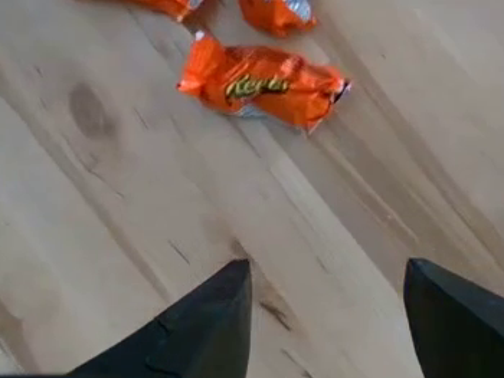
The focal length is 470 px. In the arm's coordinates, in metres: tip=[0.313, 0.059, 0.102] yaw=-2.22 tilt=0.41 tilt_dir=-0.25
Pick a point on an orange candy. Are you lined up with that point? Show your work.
Orange candy: pixel (261, 84)
Spot straight below the gripper: (355, 242)
Gap right in the picture ≈ -0.040 m
Gap up in the picture ≈ 0.070 m
Picture right, in the arm's axes = (cos(yaw), sin(yaw)) = (cos(-2.22), sin(-2.22)) = (-0.605, -0.797)
Picture up, in the arm's axes = (-sin(yaw), cos(yaw)) = (0.797, -0.605)
Move = gap right · picture right + gap up · picture up = -0.040 · (-0.605, -0.797) + 0.070 · (0.797, -0.605) = (0.080, -0.010) m
Target = tip + move = (0.313, 0.059) + (0.080, -0.010) = (0.393, 0.049) m
Distance to move = √(0.080² + (-0.010)²) = 0.081 m
Lined up (within 0.02 m)? 0.081 ≥ 0.02, so no
